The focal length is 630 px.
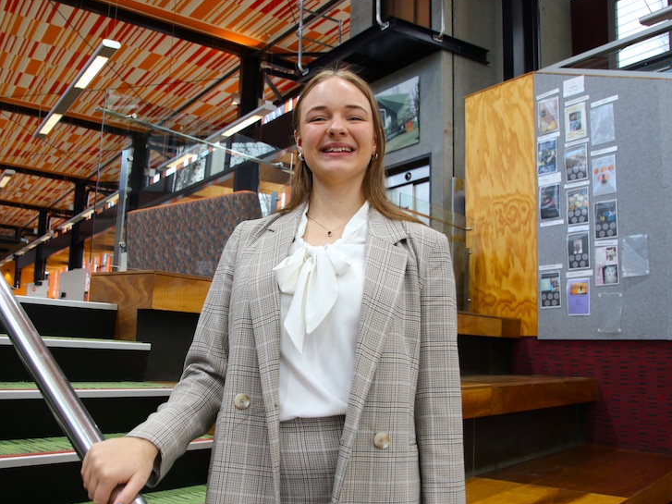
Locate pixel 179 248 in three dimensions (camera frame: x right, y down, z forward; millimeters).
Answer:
(-939, -22, 3781)

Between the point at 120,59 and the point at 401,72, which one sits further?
the point at 120,59

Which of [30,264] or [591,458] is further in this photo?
[30,264]

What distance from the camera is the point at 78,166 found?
14.4 metres

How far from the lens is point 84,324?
270cm

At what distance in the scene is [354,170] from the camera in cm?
108

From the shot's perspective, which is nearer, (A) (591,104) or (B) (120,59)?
(A) (591,104)

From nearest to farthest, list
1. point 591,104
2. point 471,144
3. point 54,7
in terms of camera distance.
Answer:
point 591,104 → point 471,144 → point 54,7

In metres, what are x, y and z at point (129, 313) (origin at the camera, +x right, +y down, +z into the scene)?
(-0.88, 0.26, 2.68)

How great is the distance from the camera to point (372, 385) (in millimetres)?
945

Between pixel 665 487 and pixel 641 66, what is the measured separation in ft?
7.42

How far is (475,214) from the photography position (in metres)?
4.31

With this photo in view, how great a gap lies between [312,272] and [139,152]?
3.59 m

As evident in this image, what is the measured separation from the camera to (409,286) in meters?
1.03

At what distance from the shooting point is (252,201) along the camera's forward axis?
12.3 feet

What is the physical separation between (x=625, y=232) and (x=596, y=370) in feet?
2.61

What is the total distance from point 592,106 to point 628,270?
101 centimetres

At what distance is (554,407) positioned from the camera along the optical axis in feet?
10.7

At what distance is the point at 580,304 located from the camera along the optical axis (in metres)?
3.66

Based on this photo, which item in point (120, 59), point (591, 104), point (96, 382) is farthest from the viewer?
point (120, 59)

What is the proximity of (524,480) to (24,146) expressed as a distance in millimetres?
12531

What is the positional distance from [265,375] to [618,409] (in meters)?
3.07

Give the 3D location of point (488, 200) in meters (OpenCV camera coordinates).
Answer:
(1.03, -0.35, 4.25)
